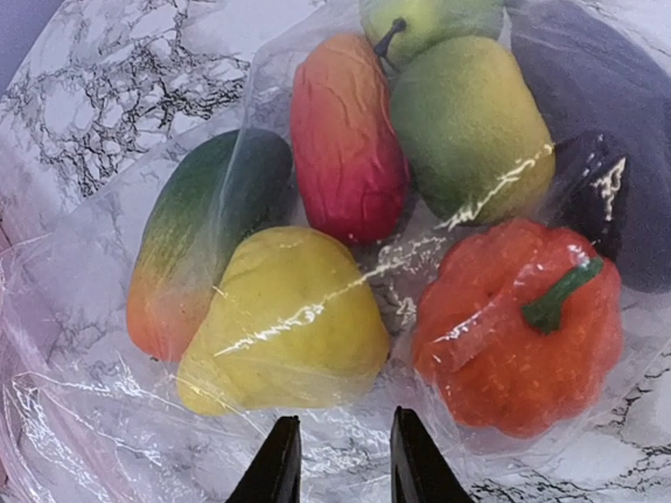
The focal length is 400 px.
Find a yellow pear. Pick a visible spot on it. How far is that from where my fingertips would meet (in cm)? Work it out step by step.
Where the fingertips would meet: pixel (345, 429), depth ≈ 9.4 cm
Yellow pear: pixel (280, 319), depth ≈ 12.7 cm
Forward = object depth − fingertip depth = 12.7 − 9.4 = 3.3 cm
Right of the fingertips ≈ -2.0 cm
Down from the fingertips ≈ -2.2 cm
Total distance = √(forward² + right² + down²) = √(3.3² + (-2.0)² + (-2.2)²) = 4.4 cm
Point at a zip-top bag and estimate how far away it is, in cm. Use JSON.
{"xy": [77, 336], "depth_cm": 23.0}
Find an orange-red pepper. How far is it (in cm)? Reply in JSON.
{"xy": [521, 325], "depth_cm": 11.6}
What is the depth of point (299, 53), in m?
0.24
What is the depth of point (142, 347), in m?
0.17
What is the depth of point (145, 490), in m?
0.19
